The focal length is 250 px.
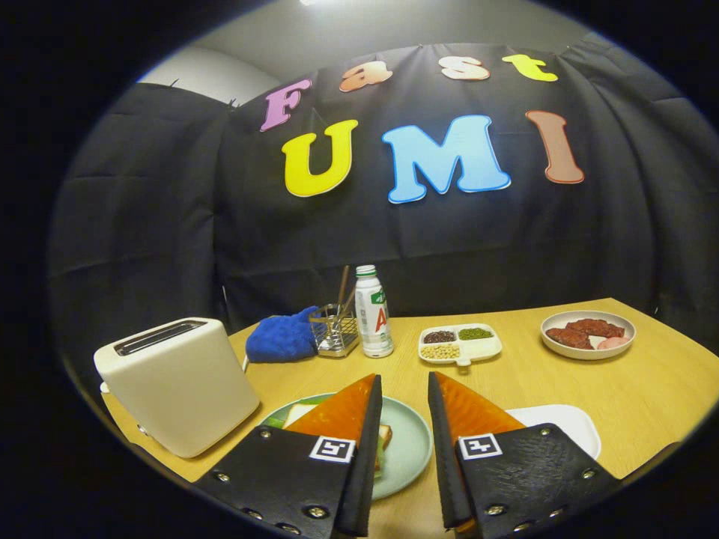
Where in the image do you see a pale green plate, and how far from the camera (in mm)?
[414, 442], 203 mm

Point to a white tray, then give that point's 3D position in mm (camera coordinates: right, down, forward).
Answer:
[568,423], at (221, 202, 141)

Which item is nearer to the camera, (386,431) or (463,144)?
(386,431)

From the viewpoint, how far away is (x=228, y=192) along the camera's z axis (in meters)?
0.96

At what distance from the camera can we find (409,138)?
63.9 cm

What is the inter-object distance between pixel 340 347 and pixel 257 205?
0.72 meters

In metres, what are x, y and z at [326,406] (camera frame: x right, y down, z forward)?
(-0.020, 0.075, 0.101)

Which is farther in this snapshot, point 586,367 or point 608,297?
point 608,297

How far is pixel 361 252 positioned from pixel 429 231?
0.21 metres

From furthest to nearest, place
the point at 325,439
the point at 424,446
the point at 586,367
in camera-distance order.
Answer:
the point at 586,367
the point at 424,446
the point at 325,439

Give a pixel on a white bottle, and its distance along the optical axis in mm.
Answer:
(374, 313), 453 mm

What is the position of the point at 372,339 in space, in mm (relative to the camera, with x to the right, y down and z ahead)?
(22, 157, 463)

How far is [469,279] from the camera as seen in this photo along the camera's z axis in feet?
2.05

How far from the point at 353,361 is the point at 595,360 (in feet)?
1.52

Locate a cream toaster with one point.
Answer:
(178, 382)

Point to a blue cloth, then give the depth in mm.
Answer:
(283, 337), 498 mm

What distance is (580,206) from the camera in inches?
18.34

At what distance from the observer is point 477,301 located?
0.62 metres

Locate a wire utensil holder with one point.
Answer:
[334, 329]

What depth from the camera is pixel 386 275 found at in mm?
715

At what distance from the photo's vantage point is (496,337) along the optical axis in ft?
1.37

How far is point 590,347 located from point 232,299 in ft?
4.07

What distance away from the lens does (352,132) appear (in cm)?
71.6
